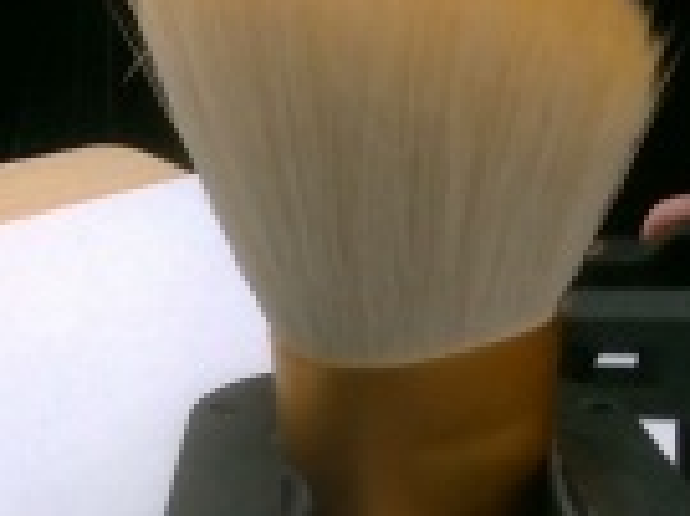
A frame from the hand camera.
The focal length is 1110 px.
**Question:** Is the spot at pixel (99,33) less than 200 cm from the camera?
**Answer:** Yes.

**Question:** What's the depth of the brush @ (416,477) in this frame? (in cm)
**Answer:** About 7.5 cm.

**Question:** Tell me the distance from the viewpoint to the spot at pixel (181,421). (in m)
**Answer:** About 0.383 m.

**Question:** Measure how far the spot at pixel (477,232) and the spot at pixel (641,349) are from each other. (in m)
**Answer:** About 0.111 m.

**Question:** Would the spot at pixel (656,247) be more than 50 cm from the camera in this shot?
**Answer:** No.

